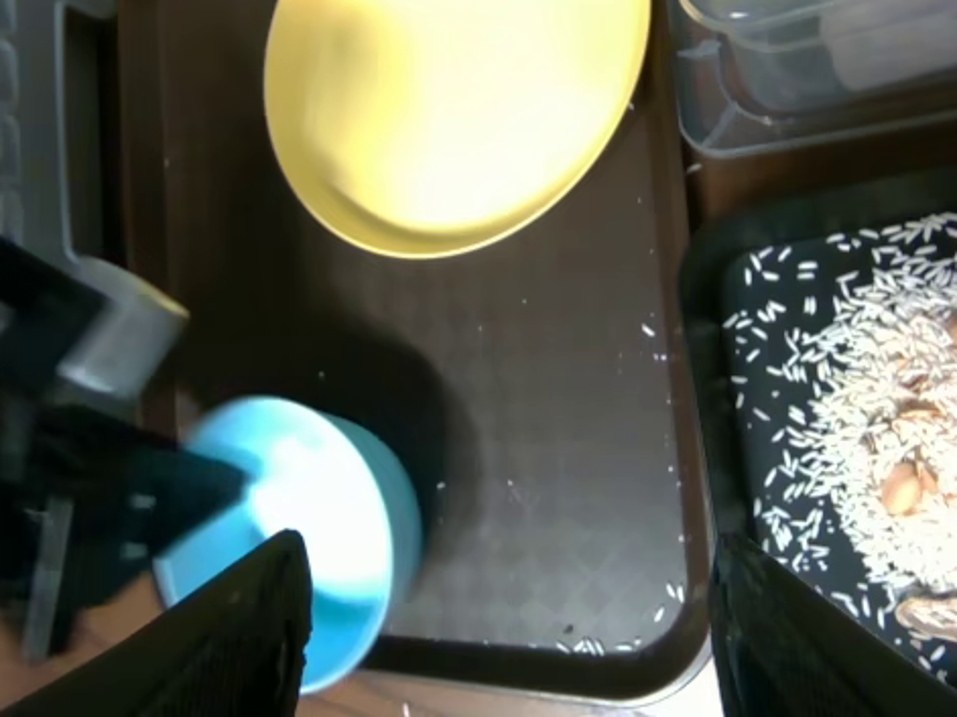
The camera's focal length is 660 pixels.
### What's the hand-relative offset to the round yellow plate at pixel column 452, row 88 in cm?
left: 2.4 / up: 5.5 / forward: 24.7

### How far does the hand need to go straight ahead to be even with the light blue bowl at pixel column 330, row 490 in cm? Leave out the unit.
18.2

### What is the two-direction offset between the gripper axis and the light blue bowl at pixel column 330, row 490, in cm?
left: 8.2 / down: 11.9

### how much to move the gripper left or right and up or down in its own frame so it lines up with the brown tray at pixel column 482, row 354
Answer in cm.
left: 1.0 / down: 5.2

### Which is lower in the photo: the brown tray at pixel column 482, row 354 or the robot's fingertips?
the robot's fingertips

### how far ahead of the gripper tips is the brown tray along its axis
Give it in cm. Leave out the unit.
19.2

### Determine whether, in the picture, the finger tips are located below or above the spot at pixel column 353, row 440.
below

